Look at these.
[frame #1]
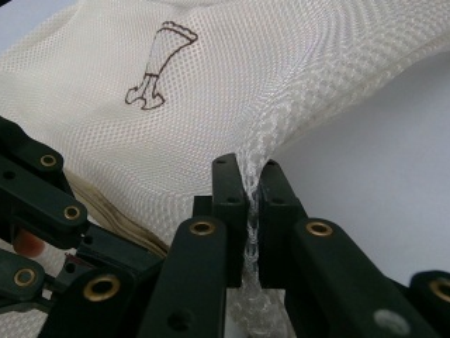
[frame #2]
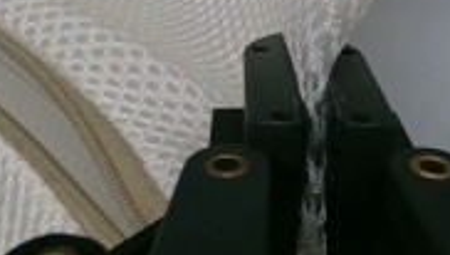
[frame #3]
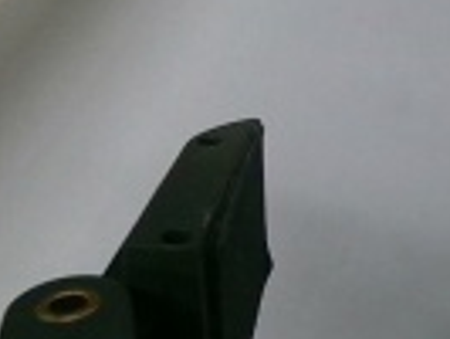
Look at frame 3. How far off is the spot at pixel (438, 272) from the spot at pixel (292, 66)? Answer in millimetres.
Approximately 61 mm.
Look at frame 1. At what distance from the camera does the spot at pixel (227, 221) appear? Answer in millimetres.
Approximately 82 mm.
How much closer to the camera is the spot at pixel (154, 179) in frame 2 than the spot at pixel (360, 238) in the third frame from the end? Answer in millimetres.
51 mm.
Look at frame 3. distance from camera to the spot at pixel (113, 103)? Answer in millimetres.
Approximately 170 mm.
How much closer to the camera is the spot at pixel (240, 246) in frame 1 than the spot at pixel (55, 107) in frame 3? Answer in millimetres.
89 mm.
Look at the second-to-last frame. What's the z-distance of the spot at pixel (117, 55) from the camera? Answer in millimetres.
Approximately 118 mm.
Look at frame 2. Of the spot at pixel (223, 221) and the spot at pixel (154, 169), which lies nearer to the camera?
The spot at pixel (223, 221).
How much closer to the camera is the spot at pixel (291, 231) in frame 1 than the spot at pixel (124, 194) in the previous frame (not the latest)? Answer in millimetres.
37 mm.
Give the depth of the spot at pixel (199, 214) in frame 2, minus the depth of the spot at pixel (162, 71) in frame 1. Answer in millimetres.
-166 mm.
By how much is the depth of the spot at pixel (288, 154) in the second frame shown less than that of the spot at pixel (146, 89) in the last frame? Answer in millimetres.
91 mm.
